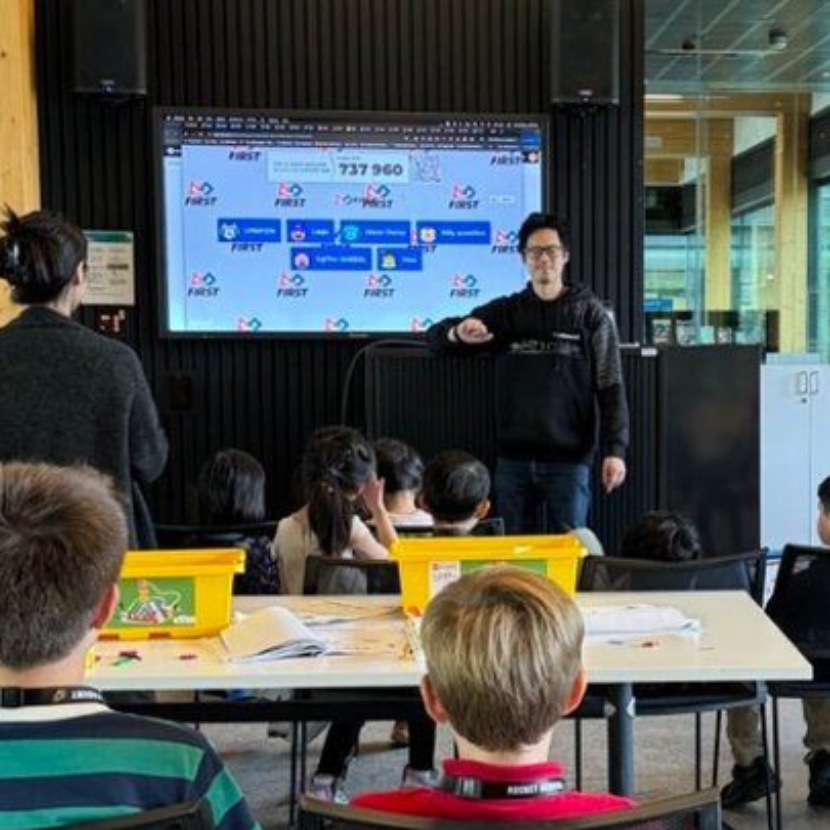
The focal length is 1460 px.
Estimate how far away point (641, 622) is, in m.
2.928
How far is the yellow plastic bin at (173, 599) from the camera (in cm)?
289.3
